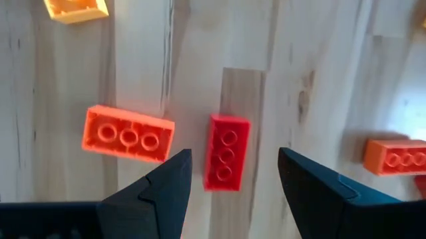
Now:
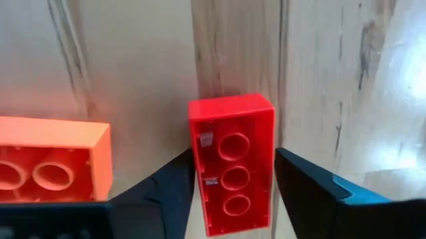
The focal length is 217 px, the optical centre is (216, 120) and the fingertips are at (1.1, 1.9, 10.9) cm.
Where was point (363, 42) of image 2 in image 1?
[299, 99]
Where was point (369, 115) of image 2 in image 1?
[306, 138]
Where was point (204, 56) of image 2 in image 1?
[224, 95]
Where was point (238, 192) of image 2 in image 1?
[226, 164]
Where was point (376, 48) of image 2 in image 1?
[306, 103]
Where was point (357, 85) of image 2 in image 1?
[298, 120]
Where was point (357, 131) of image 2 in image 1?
[300, 147]
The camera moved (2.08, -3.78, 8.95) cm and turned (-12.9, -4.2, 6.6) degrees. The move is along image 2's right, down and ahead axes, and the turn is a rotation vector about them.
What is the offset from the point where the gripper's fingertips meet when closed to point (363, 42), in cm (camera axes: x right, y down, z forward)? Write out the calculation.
In image 1: (299, 99)
Lens distortion: small
With the camera's turn undone = (299, 99) rotated by (12.9, 4.2, -6.6) degrees = (317, 35)
Shift in x = 317 − 363 = -46 px
Pixels from centre = 317 − 216 = 101 px
Depth = (focal length × move right − pixels from centre × move ahead) / shift = (217 × 2.08 − 101 × 8.95) / (-46) = (451.36 − 903.95) / (-46) = -452.59 / (-46) = 9.8 cm
Right of the camera = (x − centre x) × depth / focal length = (363 − 216) × 9.8 / 217 = 6.6 cm
Down from the camera = (y − centre y) × depth / focal length = (42 − 120) × 9.8 / 217 = -3.5 cm
Offset = (right, down, depth) − fingertips = (6.6, -3.5, 9.8) − (1.1, 1.9, 10.9) = (5.5, -5.4, -1.1) cm
Would closing now pinch that exact spot? no
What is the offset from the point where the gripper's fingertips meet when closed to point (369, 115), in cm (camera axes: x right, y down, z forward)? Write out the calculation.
In image 1: (306, 138)
Lens distortion: small
With the camera's turn undone = (306, 138) rotated by (12.9, 4.2, -6.6) degrees = (325, 77)
Shift in x = 325 − 369 = -44 px
Pixels from centre = 325 − 216 = 109 px
Depth = (focal length × move right − pixels from centre × move ahead) / shift = (217 × 2.08 − 109 × 8.95) / (-44) = (451.36 − 975.55) / (-44) = -524.19 / (-44) = 11.9 cm
Right of the camera = (x − centre x) × depth / focal length = (369 − 216) × 11.9 / 217 = 8.4 cm
Down from the camera = (y − centre y) × depth / focal length = (115 − 120) × 11.9 / 217 = -0.3 cm
Offset = (right, down, depth) − fingertips = (8.4, -0.3, 11.9) − (1.1, 1.9, 10.9) = (7.3, -2.2, 1.0) cm
Would closing now pinch that exact spot? no
